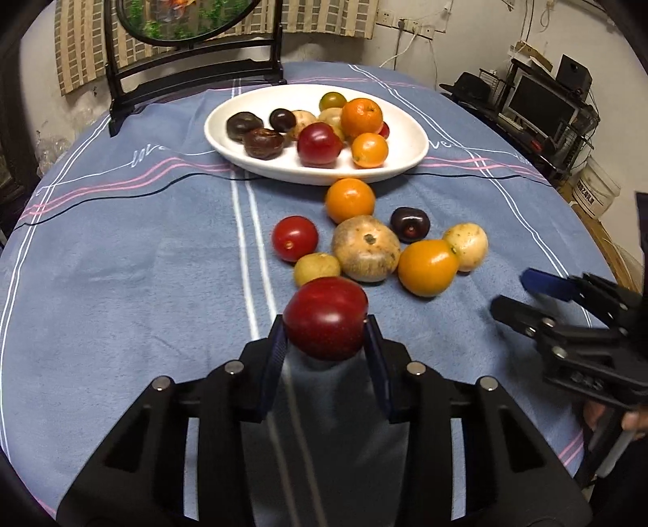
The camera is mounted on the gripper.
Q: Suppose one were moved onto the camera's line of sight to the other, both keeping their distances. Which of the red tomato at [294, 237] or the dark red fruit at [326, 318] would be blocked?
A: the red tomato
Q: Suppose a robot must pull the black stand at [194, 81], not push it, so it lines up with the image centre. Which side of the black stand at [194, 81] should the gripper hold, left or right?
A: right
